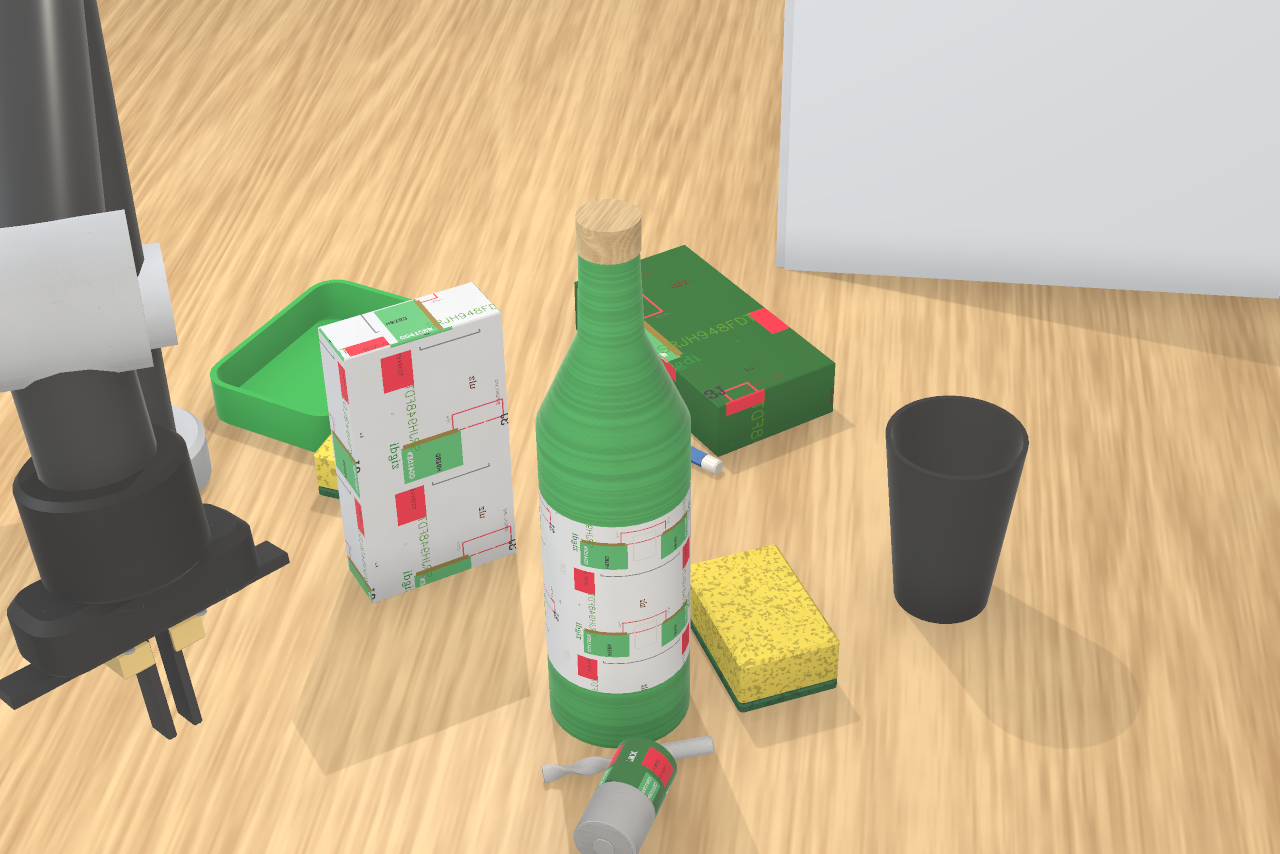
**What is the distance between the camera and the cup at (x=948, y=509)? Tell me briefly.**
3.5 feet.

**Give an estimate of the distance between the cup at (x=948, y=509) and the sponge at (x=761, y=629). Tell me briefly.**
My estimate is 0.4 feet.

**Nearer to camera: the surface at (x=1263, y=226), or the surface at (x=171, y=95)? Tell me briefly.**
the surface at (x=1263, y=226)

